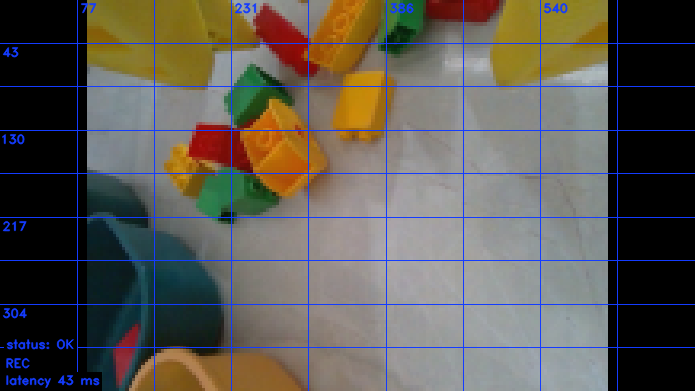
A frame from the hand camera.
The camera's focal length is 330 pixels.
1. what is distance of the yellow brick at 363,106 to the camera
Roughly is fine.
Approx. 0.20 meters.
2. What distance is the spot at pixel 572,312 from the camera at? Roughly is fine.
Approx. 0.14 meters.
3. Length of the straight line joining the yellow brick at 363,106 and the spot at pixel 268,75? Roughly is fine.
Approx. 0.11 meters.
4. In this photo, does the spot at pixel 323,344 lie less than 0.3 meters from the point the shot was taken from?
Yes.
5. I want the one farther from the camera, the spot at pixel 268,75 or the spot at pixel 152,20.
The spot at pixel 268,75.
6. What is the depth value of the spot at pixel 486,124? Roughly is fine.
Approx. 0.17 meters.
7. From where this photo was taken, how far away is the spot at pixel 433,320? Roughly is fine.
Approx. 0.17 meters.
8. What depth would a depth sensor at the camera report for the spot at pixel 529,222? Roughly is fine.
Approx. 0.15 meters.
